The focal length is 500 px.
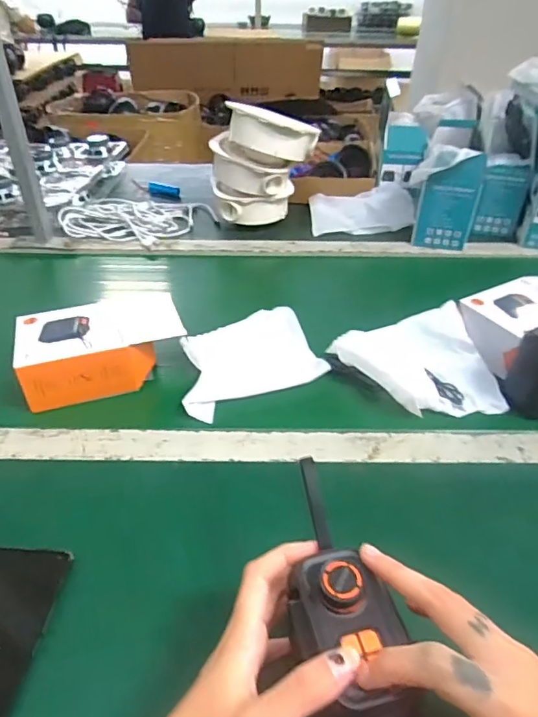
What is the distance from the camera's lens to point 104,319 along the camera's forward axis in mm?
552

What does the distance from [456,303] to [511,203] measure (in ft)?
1.261

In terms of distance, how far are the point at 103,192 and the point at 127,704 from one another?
3.017 feet

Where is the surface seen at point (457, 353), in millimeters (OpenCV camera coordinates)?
(221, -6, 581)

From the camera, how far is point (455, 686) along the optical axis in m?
0.212

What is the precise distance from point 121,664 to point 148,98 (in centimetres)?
240.8

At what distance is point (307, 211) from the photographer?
913 mm

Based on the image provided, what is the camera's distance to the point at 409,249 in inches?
33.68

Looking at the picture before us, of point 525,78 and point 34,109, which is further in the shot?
point 34,109

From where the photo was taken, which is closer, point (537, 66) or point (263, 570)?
point (263, 570)

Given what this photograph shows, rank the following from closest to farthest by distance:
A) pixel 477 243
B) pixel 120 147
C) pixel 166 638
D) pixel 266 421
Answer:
pixel 166 638
pixel 266 421
pixel 477 243
pixel 120 147

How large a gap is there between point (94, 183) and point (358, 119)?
1.866 meters

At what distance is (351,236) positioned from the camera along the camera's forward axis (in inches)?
34.59

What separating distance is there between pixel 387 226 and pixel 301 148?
0.708 feet

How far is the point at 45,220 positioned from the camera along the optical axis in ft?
2.650

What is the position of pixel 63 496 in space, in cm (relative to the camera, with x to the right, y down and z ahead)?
(-17.8, 12.0, 43.0)

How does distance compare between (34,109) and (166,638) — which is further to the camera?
(34,109)

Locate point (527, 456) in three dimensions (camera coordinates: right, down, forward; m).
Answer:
(0.251, 0.095, 0.480)

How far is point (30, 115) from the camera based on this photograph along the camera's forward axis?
227.6cm

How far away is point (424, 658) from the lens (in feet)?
0.719

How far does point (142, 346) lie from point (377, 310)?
1.872ft

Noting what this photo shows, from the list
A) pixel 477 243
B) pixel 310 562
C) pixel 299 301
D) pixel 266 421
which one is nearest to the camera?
pixel 310 562

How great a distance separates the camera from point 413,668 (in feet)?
0.724
